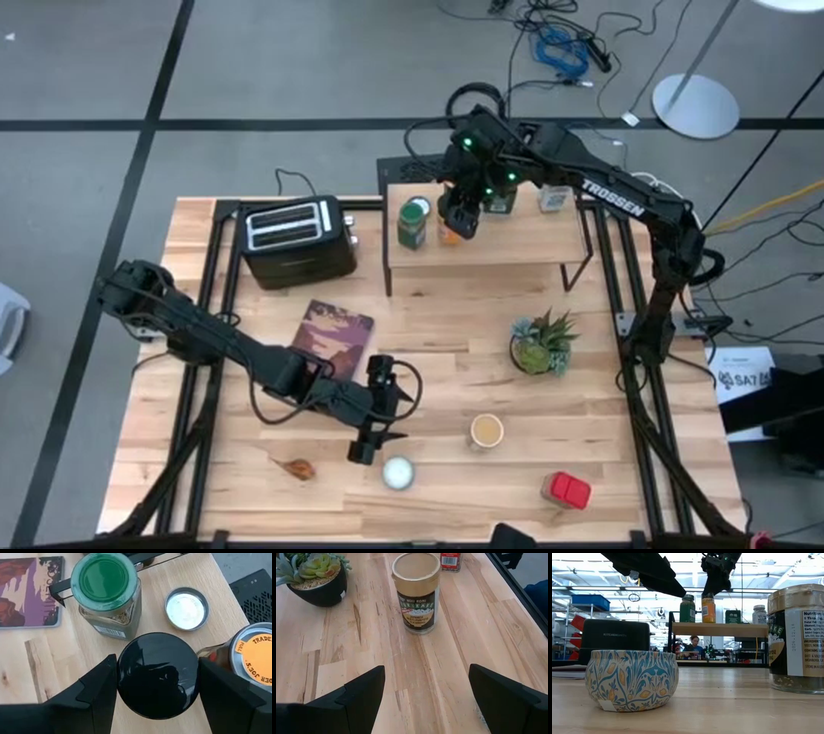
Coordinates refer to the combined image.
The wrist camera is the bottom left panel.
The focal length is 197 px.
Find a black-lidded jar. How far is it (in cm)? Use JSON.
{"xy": [156, 672], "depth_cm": 9.8}
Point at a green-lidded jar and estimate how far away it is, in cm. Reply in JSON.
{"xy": [104, 578], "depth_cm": 12.8}
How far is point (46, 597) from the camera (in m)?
0.392
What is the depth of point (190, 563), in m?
0.248
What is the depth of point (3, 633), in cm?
38.5
